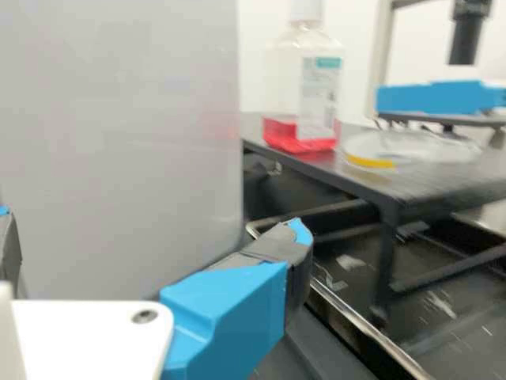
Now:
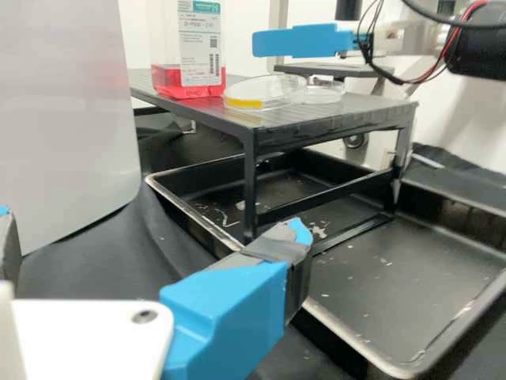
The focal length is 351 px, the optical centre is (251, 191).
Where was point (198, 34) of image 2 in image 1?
[319, 89]
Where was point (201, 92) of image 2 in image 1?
[315, 145]
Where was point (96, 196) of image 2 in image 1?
[202, 244]
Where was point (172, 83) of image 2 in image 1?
[286, 137]
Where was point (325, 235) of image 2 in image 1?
[454, 314]
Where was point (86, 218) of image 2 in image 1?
[191, 265]
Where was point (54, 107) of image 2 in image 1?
[178, 159]
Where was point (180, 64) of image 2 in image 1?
[298, 118]
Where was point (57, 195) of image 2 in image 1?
[170, 243]
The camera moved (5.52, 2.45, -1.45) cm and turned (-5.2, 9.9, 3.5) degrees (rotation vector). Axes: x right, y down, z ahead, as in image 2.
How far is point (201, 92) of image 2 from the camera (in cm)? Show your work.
Match in image 1: (315, 145)
Lens distortion: small
Without the rotation = (315, 145) rotated by (5.2, -9.9, -3.5) degrees = (250, 111)
Disparity in x = 250 - 201 = 49 px
Pixels from centre = 250 - 251 = -1 px
Depth = (focal length * move right - pixels from centre * move ahead) / disparity = (351 * 5.52 - (-1) * (-1.45)) / 49 = (1937.52 - 1.45) / 49 = 1936.07 / 49 = 39.5 cm
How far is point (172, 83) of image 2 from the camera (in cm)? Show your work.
Match in image 1: (286, 137)
Lens distortion: small
Without the rotation = (286, 137) rotated by (5.2, -9.9, -3.5) degrees = (221, 104)
Disparity in x = 221 - 172 = 49 px
Pixels from centre = 221 - 251 = -30 px
Depth = (focal length * move right - pixels from centre * move ahead) / disparity = (351 * 5.52 - (-30) * (-1.45)) / 49 = (1937.52 - 43.5) / 49 = 1894.02 / 49 = 38.7 cm
